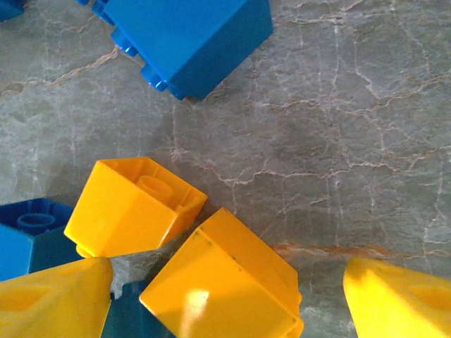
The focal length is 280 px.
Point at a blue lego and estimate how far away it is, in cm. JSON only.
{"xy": [35, 246], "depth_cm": 9.5}
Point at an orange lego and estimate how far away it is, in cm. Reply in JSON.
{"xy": [135, 205], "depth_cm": 8.5}
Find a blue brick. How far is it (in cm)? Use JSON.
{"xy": [129, 320], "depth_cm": 10.0}
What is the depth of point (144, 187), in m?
0.09
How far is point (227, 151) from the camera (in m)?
0.11
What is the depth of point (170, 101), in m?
0.11
